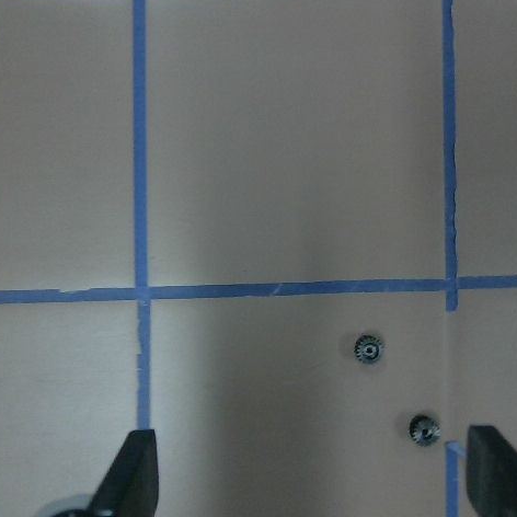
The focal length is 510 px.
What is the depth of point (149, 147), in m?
0.40
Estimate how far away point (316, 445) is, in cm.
39.8
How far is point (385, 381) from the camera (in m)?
0.40
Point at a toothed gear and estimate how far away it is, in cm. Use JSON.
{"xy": [369, 347], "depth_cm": 39.6}
